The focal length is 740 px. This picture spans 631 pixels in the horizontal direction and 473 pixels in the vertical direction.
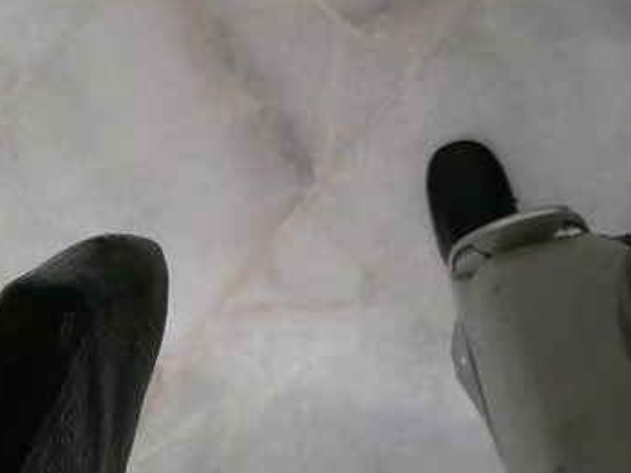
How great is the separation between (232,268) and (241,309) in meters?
0.040

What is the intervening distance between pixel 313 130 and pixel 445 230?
0.149 meters

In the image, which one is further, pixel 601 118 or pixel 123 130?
pixel 123 130

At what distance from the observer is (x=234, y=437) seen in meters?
0.723

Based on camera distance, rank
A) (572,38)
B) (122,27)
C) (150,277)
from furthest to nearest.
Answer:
1. (122,27)
2. (572,38)
3. (150,277)

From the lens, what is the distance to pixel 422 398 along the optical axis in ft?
2.244

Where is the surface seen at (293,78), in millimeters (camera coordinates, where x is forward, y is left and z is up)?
(666, 19, 144)

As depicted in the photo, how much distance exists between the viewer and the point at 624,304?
0.101 metres

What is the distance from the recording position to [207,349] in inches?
28.18

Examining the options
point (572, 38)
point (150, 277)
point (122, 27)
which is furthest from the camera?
point (122, 27)

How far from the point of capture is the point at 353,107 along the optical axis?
65.9 cm

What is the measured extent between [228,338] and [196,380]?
0.177 feet

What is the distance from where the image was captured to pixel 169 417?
73.2cm

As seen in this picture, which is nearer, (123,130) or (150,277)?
(150,277)

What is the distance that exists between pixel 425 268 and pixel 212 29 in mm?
293

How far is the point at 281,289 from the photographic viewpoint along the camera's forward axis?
694mm

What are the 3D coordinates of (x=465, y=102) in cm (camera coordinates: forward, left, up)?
(64.1, -13.3, 11.9)

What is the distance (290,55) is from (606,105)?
0.923 ft

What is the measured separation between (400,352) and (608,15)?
34.9 cm

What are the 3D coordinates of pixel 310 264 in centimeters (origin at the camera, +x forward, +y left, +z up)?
(68.6, 0.4, -2.6)

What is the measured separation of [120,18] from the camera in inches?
27.10

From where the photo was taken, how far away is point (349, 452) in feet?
2.309

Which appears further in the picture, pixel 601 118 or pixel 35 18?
pixel 35 18
